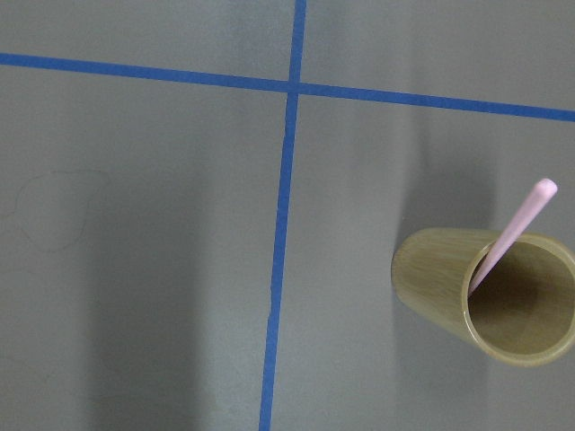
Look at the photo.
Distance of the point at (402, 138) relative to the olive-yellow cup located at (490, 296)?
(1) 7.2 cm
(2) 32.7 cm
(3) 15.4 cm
3
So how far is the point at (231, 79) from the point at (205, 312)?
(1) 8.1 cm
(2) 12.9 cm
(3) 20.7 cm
3
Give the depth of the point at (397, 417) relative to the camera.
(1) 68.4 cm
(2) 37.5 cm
2
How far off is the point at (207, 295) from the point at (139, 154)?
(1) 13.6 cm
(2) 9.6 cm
1
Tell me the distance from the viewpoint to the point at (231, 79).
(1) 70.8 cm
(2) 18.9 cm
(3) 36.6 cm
3
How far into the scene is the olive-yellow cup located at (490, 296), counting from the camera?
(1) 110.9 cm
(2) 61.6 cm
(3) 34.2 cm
3
